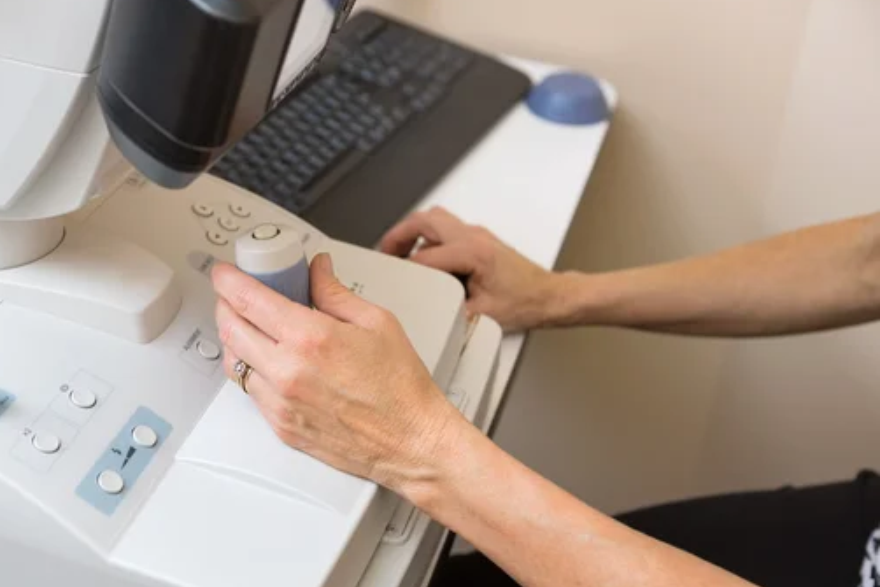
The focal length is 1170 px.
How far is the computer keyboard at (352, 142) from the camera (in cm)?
113.4
